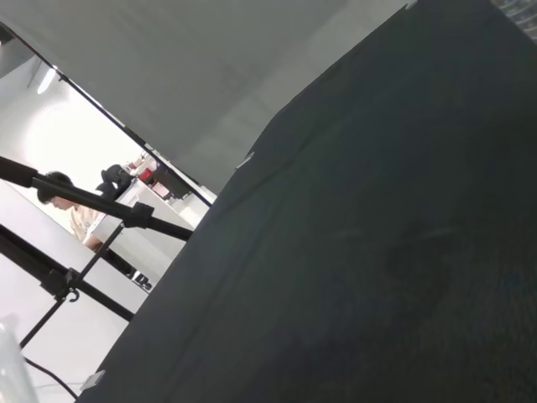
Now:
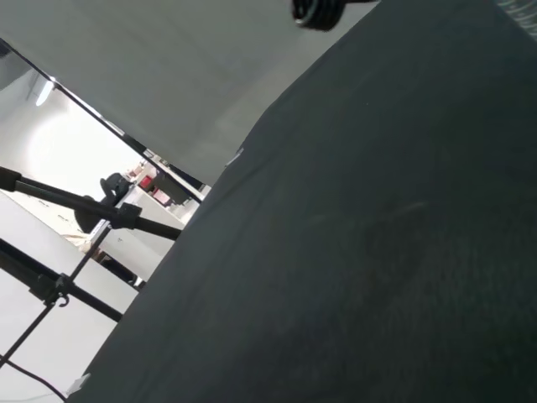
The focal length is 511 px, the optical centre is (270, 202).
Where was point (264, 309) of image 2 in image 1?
[289, 320]
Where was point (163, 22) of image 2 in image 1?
[171, 18]
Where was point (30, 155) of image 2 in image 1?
[28, 143]
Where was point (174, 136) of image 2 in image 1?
[178, 131]
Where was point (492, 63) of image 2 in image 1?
[514, 96]
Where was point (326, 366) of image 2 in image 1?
[357, 381]
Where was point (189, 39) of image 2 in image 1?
[197, 36]
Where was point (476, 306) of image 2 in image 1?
[504, 336]
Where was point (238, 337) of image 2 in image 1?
[263, 346]
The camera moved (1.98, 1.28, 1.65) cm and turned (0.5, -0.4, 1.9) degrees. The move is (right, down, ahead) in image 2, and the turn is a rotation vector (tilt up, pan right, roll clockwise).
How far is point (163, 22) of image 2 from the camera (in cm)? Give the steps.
Same point in image 1: (171, 18)
Lens distortion: small
Without the rotation = (171, 18) rotated by (-0.5, 0.4, -1.9) degrees = (169, 27)
Disparity in x = 169 - 163 = 6 px, too small to triangulate
Depth by eye ≈ 188.5 cm
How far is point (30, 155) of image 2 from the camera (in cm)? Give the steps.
Same point in image 1: (28, 143)
Lens distortion: small
Without the rotation = (28, 143) rotated by (-0.5, 0.4, -1.9) degrees = (31, 156)
Disparity in x = 31 - 30 = 1 px, too small to triangulate
Depth by eye ≈ 798.5 cm
